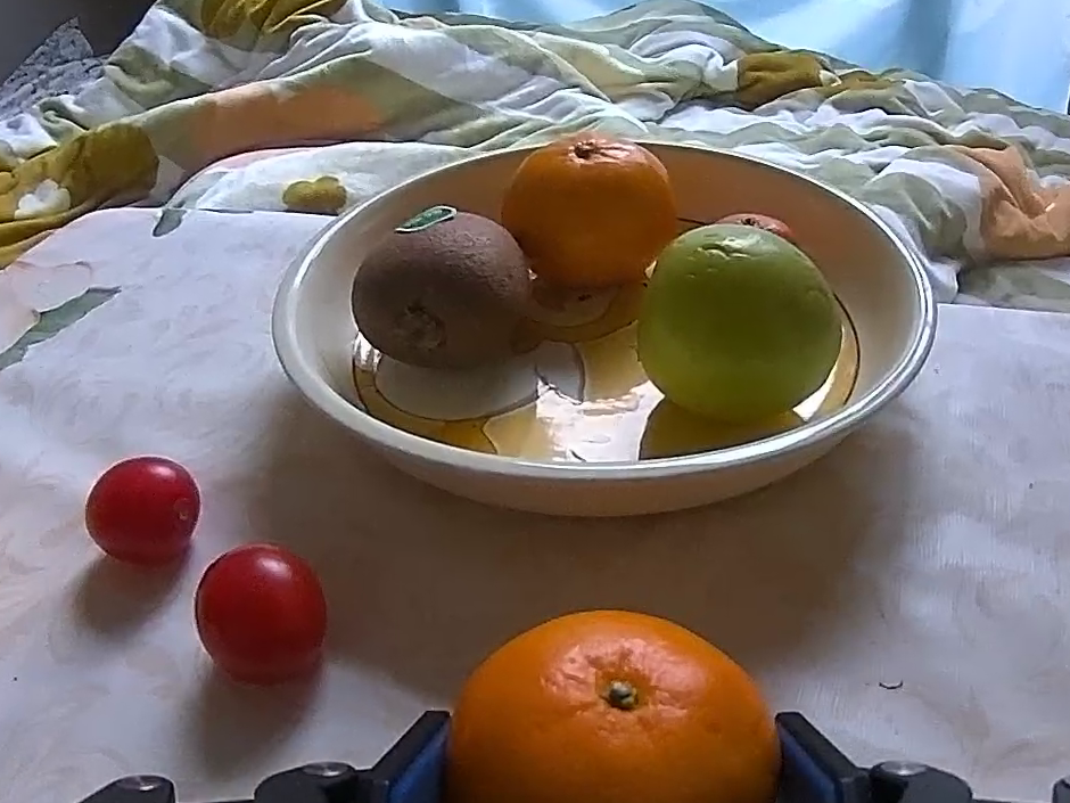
<question>If this photo were flipped vertically, top to bottom, would the red cherry tomato at [263, 615] be on the left or right side of the green apple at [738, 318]?</question>
<answer>left</answer>
<question>If air were blown at the red cherry tomato at [263, 615] from the photo's middle outward, which way would the red cherry tomato at [263, 615] be pushed, right or left?</question>
<answer>left</answer>
<question>To slide the green apple horizontally in the image until it touches the fuzzy brown kiwi, which way does the green apple move, left or right?</question>
<answer>left</answer>
